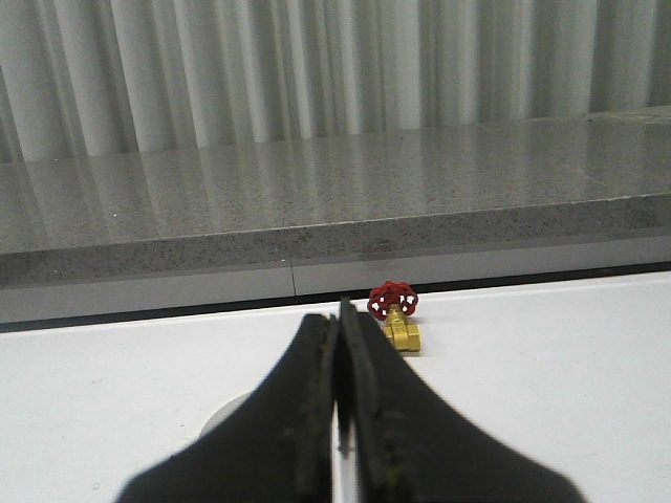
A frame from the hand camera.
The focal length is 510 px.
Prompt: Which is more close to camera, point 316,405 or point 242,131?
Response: Point 316,405, by the look of it.

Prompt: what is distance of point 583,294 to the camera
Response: I'd say 55.4 cm.

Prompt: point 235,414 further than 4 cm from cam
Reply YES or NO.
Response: YES

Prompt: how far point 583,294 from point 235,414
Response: It comes to 55.5 cm.

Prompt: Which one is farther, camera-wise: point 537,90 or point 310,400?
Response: Point 537,90 is the more distant one.

